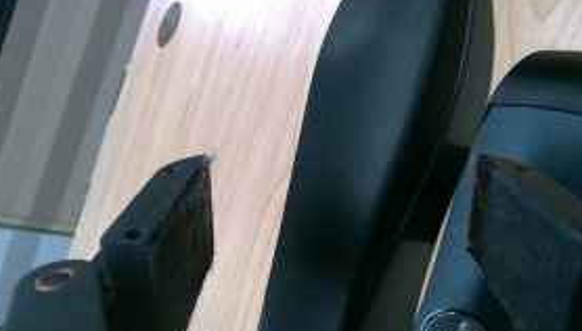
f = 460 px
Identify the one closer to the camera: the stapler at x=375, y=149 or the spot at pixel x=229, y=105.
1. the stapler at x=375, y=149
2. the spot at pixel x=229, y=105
1. the stapler at x=375, y=149
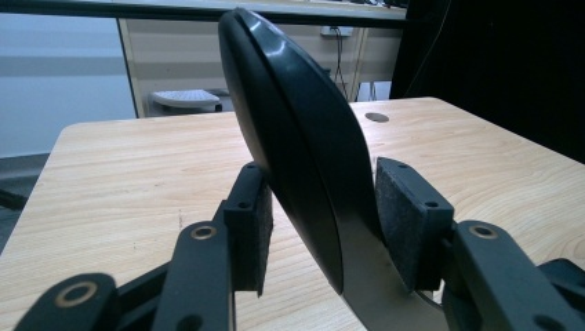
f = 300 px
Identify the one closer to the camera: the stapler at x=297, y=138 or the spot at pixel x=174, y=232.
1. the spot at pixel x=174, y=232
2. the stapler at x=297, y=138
2. the stapler at x=297, y=138
